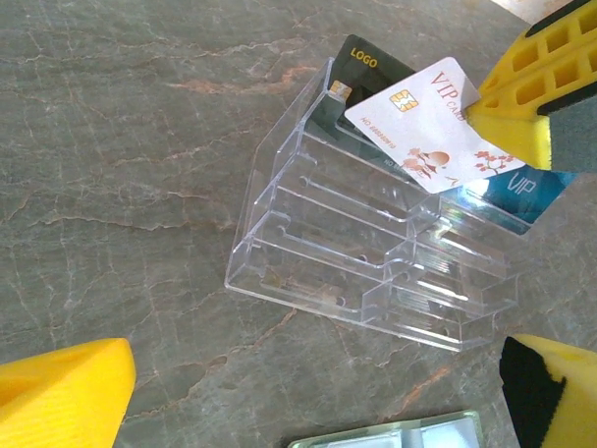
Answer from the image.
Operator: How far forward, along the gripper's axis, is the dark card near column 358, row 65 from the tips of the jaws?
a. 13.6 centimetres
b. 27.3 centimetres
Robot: a
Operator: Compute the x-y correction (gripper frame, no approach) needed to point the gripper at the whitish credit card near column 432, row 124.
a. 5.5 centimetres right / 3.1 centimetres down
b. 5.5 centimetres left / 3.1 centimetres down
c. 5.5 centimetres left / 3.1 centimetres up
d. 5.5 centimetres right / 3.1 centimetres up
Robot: d
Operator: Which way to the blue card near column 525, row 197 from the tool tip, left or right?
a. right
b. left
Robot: a
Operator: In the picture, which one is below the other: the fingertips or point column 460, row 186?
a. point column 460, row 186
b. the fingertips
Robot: b
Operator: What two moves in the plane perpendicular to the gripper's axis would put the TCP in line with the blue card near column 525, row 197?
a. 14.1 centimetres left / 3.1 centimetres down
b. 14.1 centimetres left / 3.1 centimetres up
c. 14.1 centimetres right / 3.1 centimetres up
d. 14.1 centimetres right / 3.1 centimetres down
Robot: d
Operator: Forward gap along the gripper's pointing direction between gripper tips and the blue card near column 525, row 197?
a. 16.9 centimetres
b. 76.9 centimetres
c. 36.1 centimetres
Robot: a
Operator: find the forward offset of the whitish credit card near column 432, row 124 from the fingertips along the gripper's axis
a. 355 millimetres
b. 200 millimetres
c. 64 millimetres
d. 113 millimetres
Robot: d
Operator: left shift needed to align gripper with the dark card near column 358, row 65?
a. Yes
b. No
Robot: b
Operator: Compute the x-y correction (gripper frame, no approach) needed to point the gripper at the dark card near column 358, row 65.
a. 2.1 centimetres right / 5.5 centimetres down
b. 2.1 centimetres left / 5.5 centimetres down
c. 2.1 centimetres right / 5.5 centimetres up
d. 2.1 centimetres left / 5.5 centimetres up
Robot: c
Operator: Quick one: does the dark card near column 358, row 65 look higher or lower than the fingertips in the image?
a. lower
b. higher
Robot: b
